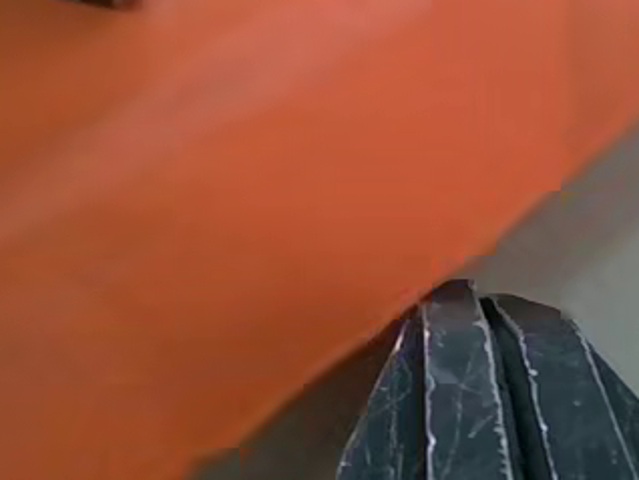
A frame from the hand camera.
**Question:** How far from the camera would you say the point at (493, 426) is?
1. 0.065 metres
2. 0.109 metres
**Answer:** 1

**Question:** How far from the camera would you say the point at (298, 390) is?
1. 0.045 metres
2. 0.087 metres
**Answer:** 2

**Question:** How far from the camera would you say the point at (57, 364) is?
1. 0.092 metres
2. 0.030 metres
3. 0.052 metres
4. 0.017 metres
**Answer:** 1

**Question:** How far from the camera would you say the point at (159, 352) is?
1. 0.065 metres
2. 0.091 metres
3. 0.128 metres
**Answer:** 2

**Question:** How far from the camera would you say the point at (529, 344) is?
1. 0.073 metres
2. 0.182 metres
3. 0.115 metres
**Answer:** 1

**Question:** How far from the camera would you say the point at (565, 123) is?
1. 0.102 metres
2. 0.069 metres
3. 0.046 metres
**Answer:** 1

